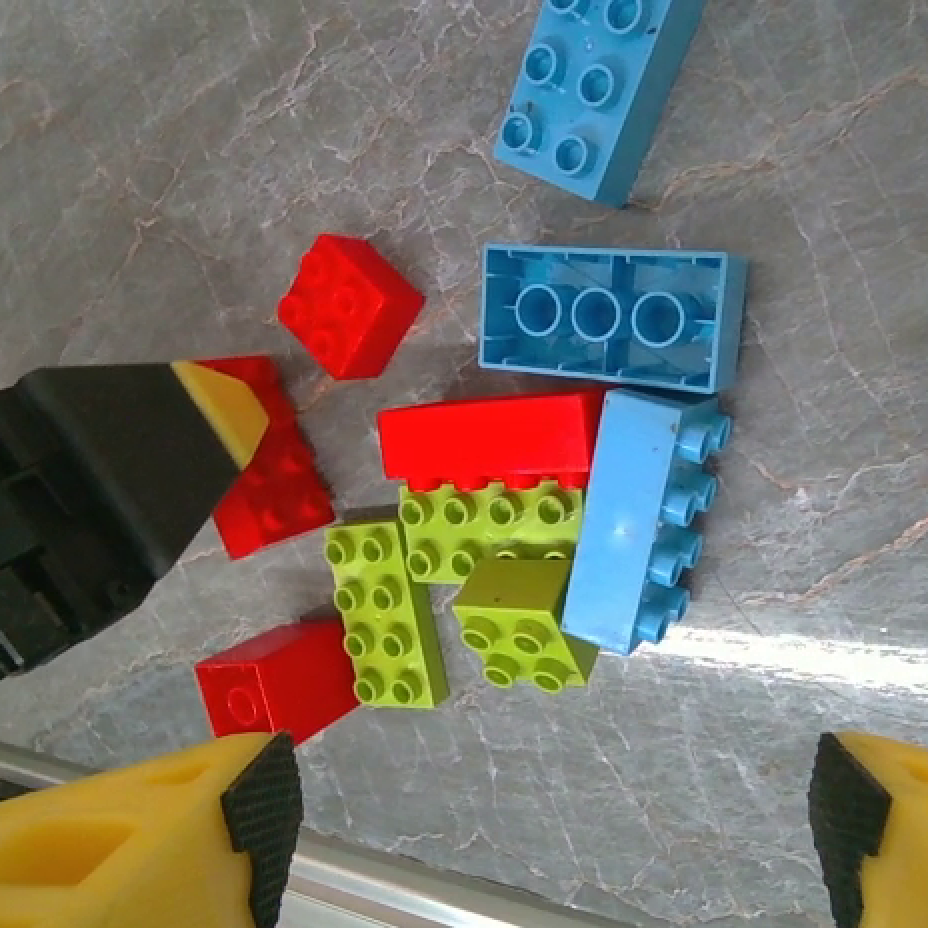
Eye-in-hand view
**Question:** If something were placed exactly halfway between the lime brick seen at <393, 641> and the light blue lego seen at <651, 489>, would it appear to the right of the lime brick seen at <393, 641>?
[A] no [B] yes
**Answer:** [B] yes

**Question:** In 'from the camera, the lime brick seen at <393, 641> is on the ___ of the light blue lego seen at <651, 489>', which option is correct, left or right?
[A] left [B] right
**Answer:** [A] left

